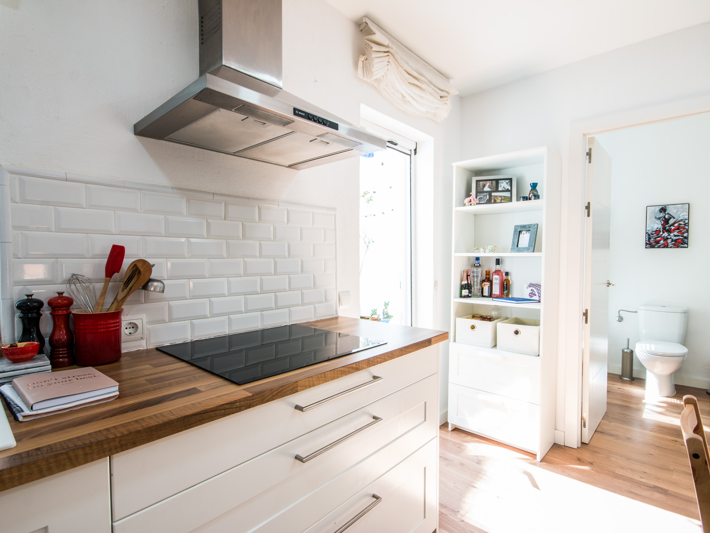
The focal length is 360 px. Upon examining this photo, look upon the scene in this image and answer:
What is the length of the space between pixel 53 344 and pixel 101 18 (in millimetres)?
1009

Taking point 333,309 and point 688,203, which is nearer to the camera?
point 333,309

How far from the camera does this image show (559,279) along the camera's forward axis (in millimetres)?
2546

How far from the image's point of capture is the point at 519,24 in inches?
80.8

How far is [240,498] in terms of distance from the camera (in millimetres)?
838

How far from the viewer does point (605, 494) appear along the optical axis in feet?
6.51

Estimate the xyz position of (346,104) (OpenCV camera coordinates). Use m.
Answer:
(-0.05, -0.89, 1.99)

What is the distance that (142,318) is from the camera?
4.05 feet

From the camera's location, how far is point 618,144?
387 centimetres

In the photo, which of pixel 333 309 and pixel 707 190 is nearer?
pixel 333 309

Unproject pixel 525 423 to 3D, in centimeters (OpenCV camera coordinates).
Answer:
(111, 102, 239)

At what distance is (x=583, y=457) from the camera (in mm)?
2362

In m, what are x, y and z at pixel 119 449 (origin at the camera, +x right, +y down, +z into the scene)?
(-0.42, 0.32, 0.64)

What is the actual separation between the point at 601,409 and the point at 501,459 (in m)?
1.15

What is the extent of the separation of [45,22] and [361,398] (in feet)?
4.79

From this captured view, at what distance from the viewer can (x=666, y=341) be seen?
3.43m

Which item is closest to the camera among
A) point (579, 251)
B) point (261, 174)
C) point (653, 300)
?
point (261, 174)

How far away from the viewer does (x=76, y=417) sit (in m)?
0.69

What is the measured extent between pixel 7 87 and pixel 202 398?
1012 millimetres

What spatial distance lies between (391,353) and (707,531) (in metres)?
0.82

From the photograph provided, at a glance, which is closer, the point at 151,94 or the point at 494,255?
the point at 151,94

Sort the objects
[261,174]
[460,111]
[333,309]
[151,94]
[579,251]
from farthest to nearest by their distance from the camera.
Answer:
[460,111] > [579,251] > [333,309] > [261,174] > [151,94]

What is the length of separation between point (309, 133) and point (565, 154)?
2123 millimetres
